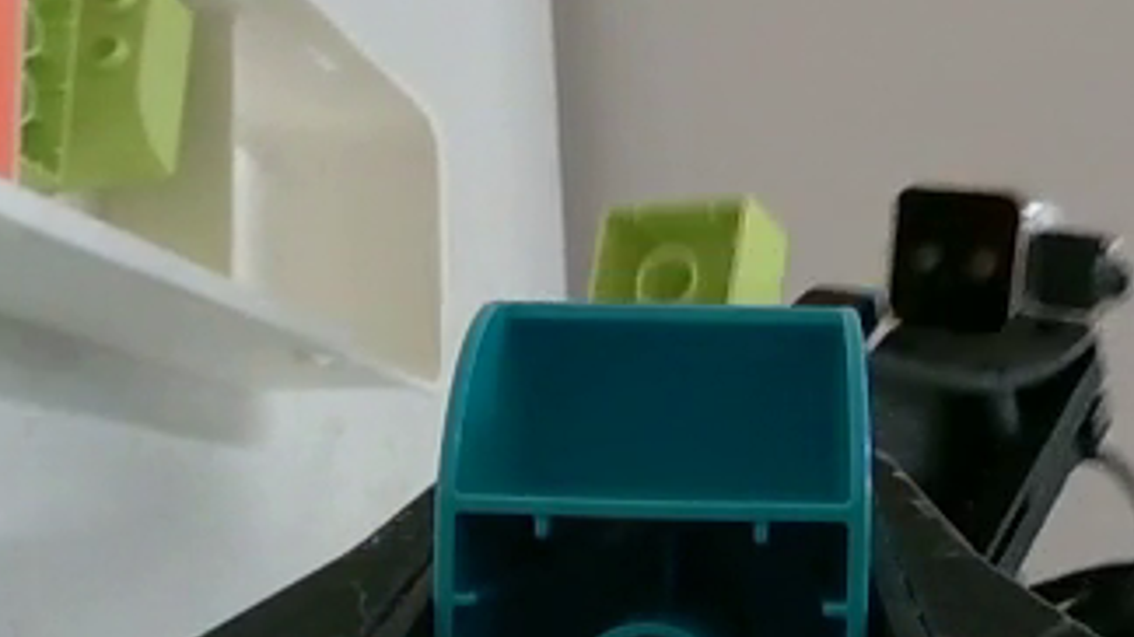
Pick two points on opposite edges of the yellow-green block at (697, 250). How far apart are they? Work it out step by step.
True span ≈ 3.6 cm
Edges: (596, 250), (785, 250)
Apparent span = 785 - 596 = 189 px
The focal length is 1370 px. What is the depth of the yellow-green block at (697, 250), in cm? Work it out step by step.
Distance from the camera = focal length × true span / apparent span = 1370 × 3.6 / 189 = 26.1 cm
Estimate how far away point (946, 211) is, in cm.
38.9
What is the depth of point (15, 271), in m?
0.28
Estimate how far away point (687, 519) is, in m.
0.11
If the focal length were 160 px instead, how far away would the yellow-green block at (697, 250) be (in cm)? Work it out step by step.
Distance from the camera = focal length × true span / apparent span = 160 × 3.6 / 189 = 3.0 cm
